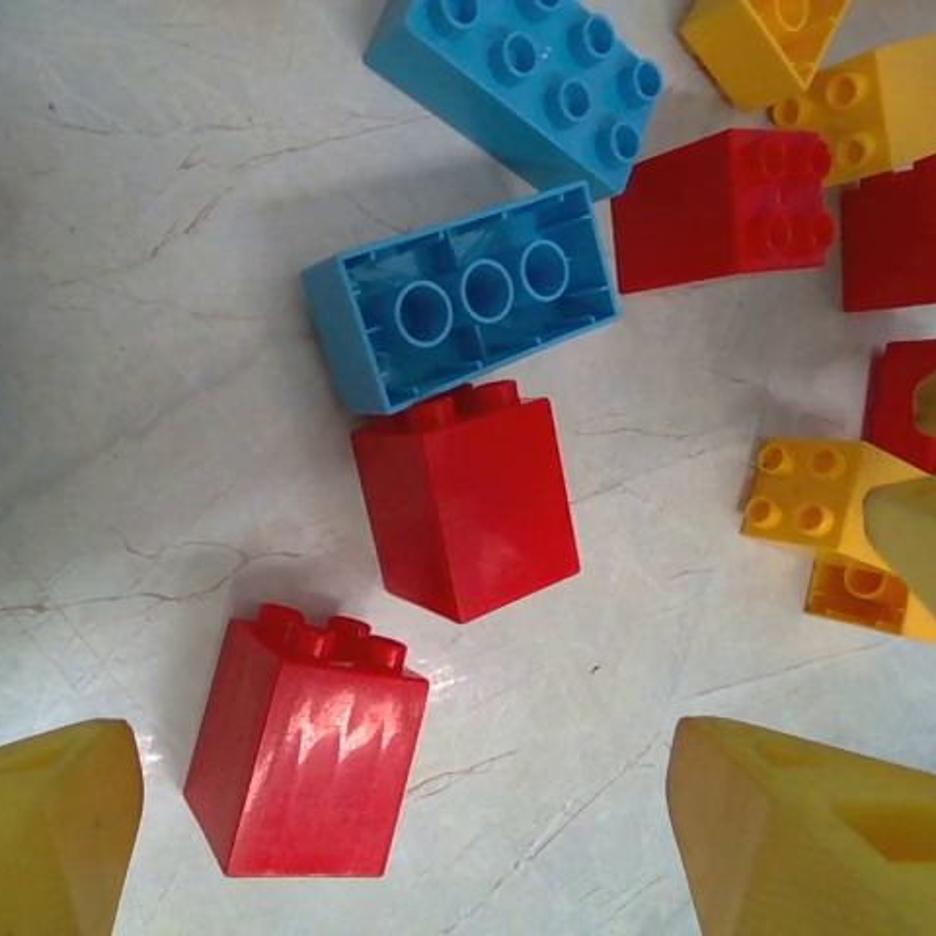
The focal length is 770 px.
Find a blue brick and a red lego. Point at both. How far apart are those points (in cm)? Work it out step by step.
Blue brick: pixel (535, 78), depth ≈ 16.4 cm
Red lego: pixel (297, 780), depth ≈ 13.5 cm
Gap across the image ≈ 14.7 cm
Depth gap = 16.4 - 13.5 = 2.9 cm
Distance = sqrt(gap across the image^2 + depth gap^2) = sqrt(14.7^2 + 2.9^2) = 15.0 cm
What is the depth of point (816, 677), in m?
0.257
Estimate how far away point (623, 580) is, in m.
0.212
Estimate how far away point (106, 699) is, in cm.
14.9
